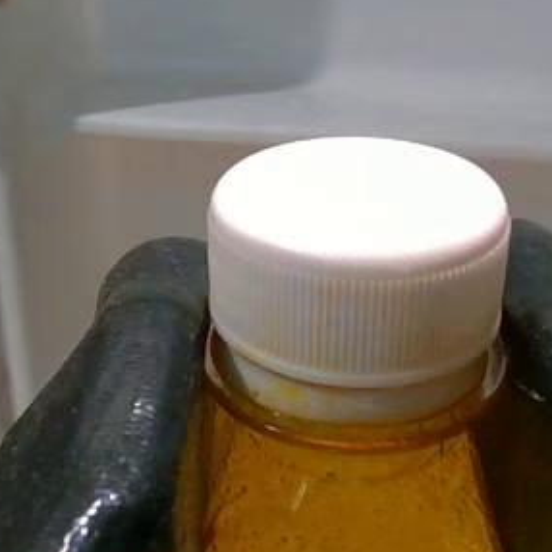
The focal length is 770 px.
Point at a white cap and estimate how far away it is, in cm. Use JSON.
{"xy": [359, 248], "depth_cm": 6.2}
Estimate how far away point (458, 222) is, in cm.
6.6
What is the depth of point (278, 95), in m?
0.362
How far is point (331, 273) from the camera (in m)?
0.062
